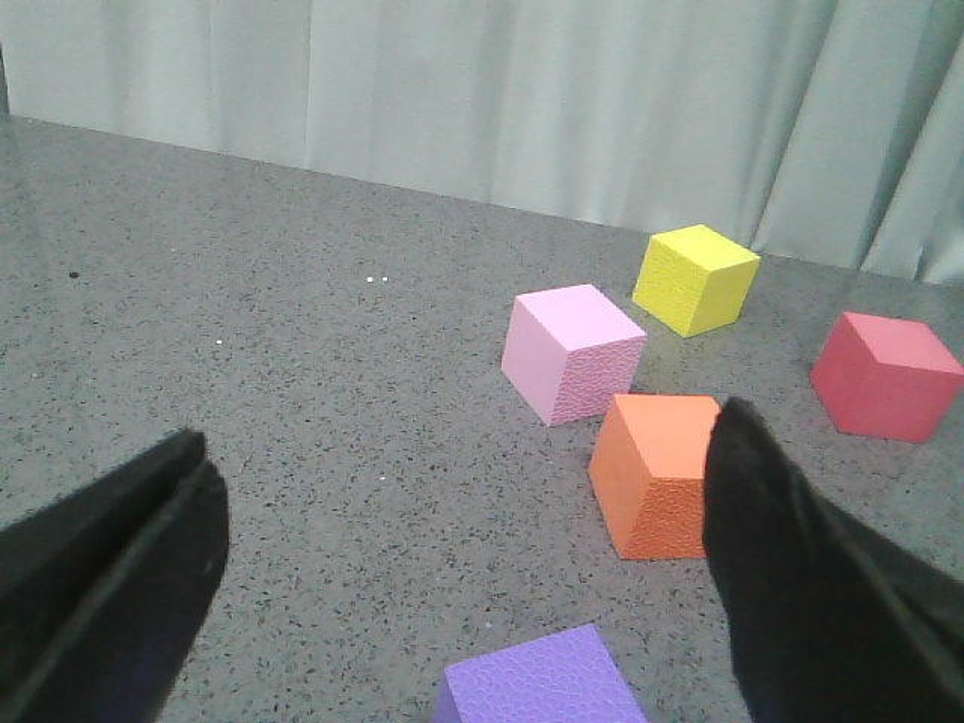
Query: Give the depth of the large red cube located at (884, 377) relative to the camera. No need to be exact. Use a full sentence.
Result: The z-distance from the camera to the large red cube located at (884, 377) is 47 centimeters.
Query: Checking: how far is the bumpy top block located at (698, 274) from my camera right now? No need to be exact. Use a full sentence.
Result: From the look of it, the bumpy top block located at (698, 274) is 54 centimeters from the camera.
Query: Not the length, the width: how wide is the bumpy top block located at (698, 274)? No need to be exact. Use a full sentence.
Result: For the bumpy top block located at (698, 274), the width is 8 centimeters.
